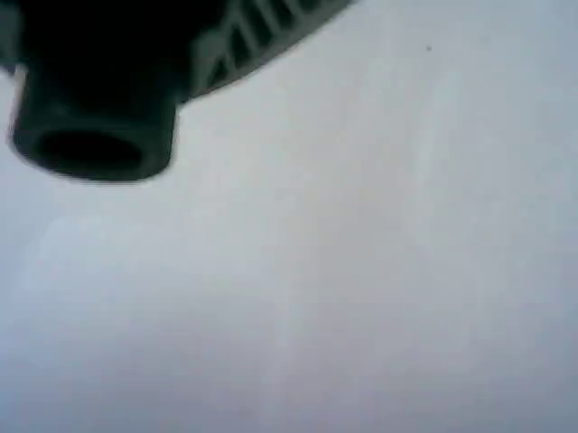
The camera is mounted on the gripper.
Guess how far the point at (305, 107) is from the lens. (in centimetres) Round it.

Looks like 19cm.

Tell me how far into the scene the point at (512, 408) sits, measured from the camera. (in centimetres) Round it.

Maybe 22cm.

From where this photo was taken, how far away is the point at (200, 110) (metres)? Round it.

It's about 0.20m away.

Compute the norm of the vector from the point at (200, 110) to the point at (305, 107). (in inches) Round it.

About 2in, straight-line.

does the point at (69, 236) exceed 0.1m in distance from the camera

Yes.

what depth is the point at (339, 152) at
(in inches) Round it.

8in.

